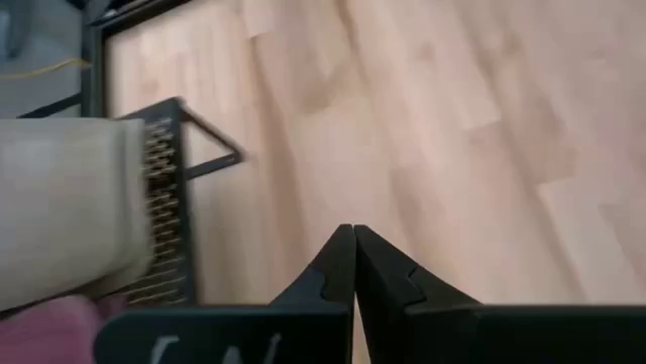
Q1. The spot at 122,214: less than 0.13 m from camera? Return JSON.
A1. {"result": false}

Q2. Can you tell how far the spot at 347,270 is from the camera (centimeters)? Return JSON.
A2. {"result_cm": 7.2}

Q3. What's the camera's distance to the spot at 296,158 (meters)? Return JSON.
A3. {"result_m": 0.412}

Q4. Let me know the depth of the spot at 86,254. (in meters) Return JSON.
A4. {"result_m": 0.229}

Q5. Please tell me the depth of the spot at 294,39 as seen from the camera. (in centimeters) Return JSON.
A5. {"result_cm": 45.9}

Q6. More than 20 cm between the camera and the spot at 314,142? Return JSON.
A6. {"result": true}

